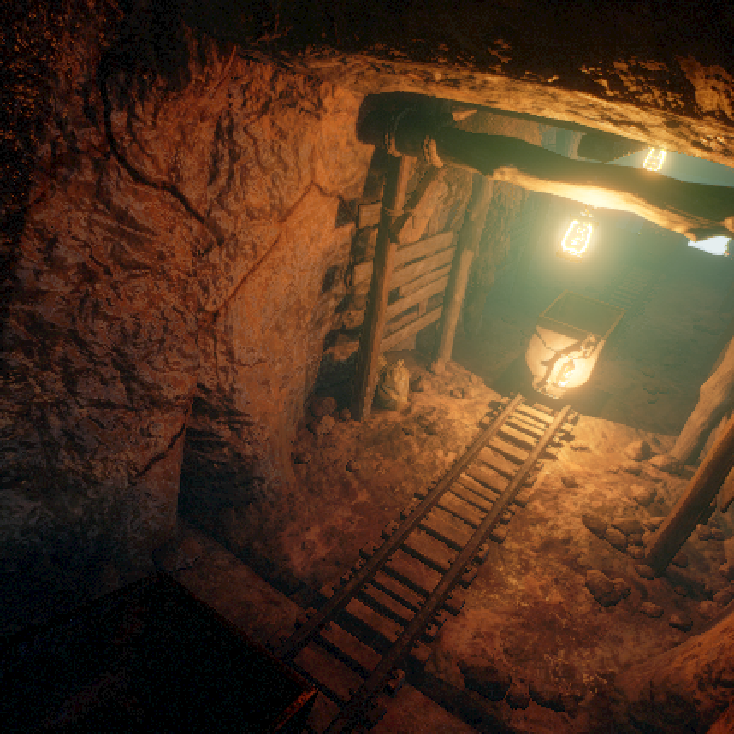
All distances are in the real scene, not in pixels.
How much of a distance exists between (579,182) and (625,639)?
14.5ft

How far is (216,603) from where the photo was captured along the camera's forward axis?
15.6ft

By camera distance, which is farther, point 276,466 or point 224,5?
point 276,466

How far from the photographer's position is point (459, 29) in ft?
8.75

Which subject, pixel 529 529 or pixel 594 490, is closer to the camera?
pixel 529 529

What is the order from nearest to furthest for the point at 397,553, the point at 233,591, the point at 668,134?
the point at 668,134 < the point at 233,591 < the point at 397,553

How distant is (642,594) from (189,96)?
6.38m

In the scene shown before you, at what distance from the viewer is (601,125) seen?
3670mm

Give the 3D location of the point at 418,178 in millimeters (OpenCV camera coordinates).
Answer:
(602, -2176, 6605)

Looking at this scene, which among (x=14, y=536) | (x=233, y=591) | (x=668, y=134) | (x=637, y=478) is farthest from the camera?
(x=637, y=478)

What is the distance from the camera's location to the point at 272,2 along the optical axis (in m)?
3.19

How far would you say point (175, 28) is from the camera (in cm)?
364

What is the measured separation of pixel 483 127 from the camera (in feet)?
21.4

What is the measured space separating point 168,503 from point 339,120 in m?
4.13

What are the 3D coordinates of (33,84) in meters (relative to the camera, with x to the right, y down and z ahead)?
(-1.98, -1.66, 3.37)

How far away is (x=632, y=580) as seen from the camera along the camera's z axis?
5962mm

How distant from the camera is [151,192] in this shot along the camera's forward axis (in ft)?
13.7

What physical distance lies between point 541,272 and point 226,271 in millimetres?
11856

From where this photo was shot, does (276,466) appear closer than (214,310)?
No

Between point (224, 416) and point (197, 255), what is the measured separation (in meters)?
1.72

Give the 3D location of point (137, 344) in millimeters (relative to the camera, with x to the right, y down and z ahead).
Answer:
(-1943, -173, 4653)

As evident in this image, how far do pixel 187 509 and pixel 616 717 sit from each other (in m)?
4.66

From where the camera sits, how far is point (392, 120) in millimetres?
5690
